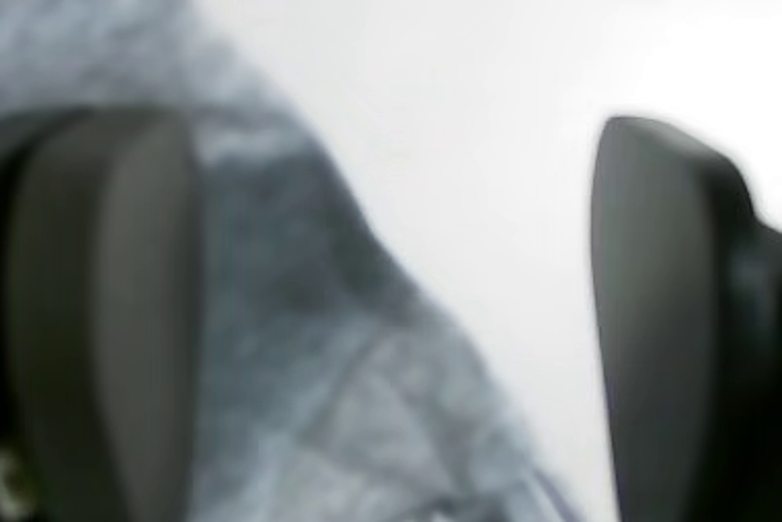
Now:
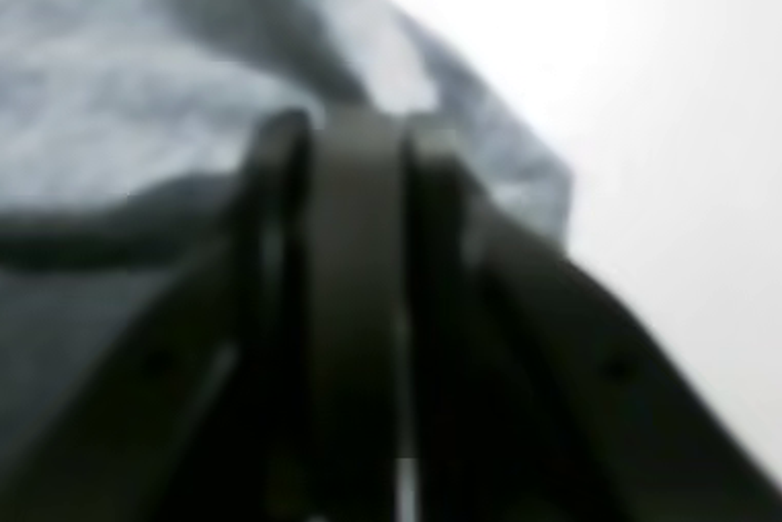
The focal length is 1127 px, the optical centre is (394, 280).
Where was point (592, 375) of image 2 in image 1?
on the gripper
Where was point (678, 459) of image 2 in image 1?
on the gripper
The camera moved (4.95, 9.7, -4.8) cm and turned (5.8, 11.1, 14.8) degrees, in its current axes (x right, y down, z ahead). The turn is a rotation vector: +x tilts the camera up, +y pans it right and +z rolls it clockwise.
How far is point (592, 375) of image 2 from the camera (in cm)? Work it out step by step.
Same point in image 1: it moves with the camera, so can't triangulate
Depth by eye ≈ 8.3 cm
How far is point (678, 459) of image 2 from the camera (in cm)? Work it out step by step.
Same point in image 1: it moves with the camera, so can't triangulate
Depth by eye ≈ 7.5 cm
